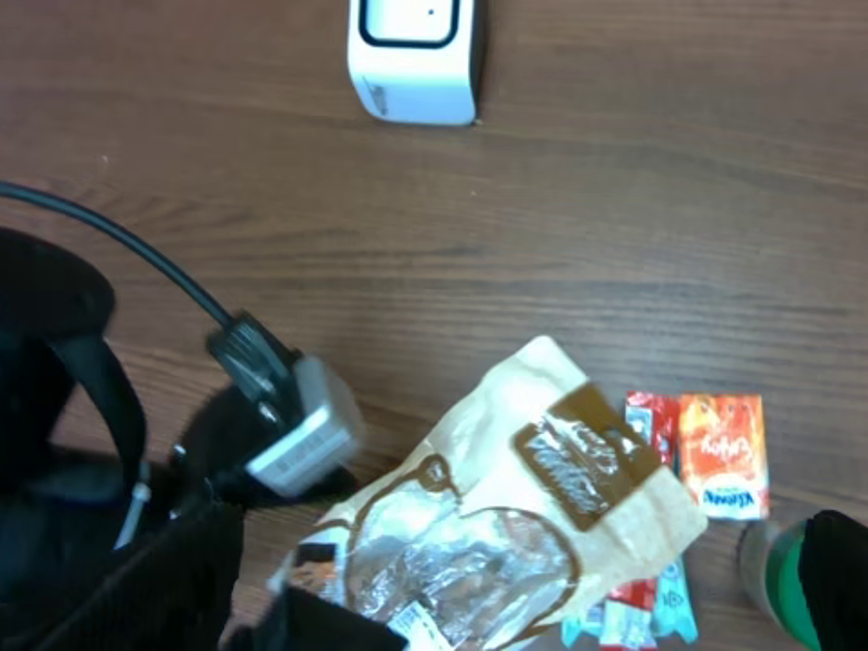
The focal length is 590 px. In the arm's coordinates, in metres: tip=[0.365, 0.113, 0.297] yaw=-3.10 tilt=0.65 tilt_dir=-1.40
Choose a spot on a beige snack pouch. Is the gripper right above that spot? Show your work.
Beige snack pouch: pixel (474, 550)
Where the gripper would land: (566, 475)
Offset right in the picture ≈ -0.057 m
Offset up in the picture ≈ -0.046 m
Picture right, in the arm's axes = (cos(yaw), sin(yaw)) = (cos(-3.10), sin(-3.10)) = (-0.999, -0.042)
Picture up, in the arm's axes = (-sin(yaw), cos(yaw)) = (0.042, -0.999)
Move = offset right × picture right + offset up × picture up = -0.057 × (-0.999, -0.042) + (-0.046) × (0.042, -0.999) = (0.055, 0.048) m
Goal = tip + move = (0.365, 0.113) + (0.055, 0.048) = (0.420, 0.161) m
Distance to move = √(0.055² + 0.048²) = 0.073 m
Lined up (within 0.02 m)? 0.073 ≥ 0.02, so no
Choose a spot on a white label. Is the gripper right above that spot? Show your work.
White label: pixel (413, 622)
Where the gripper would land: (566, 475)
Offset right in the picture ≈ -0.094 m
Offset up in the picture ≈ -0.088 m
Picture right, in the arm's axes = (cos(yaw), sin(yaw)) = (cos(-3.10), sin(-3.10)) = (-0.999, -0.042)
Picture up, in the arm's axes = (-sin(yaw), cos(yaw)) = (0.042, -0.999)
Move = offset right × picture right + offset up × picture up = -0.094 × (-0.999, -0.042) + (-0.088) × (0.042, -0.999) = (0.090, 0.092) m
Goal = tip + move = (0.365, 0.113) + (0.090, 0.092) = (0.455, 0.205) m
Distance to move = √(0.090² + 0.092²) = 0.129 m
Lined up (within 0.02 m)? 0.129 ≥ 0.02, so no
